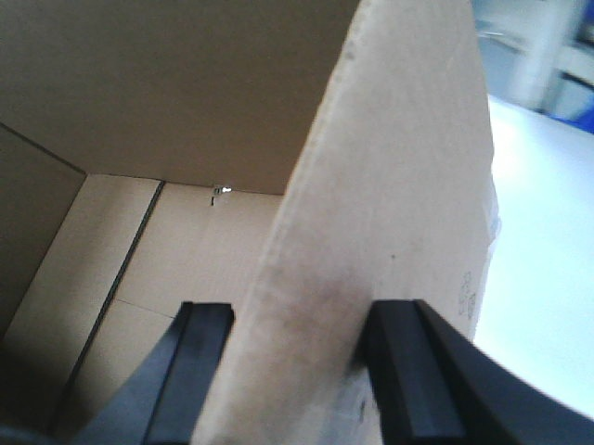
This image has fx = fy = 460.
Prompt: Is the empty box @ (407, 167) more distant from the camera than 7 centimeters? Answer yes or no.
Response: yes

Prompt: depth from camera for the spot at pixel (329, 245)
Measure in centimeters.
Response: 8.8 centimeters or so.

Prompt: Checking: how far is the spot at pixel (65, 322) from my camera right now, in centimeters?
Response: Depth: 38.6 centimeters.

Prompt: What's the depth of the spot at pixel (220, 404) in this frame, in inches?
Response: 2.7 inches or so.

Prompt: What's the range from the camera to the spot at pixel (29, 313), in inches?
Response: Its depth is about 16.0 inches.

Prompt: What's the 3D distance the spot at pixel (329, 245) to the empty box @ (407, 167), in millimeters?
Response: Somewhere around 44 millimeters.

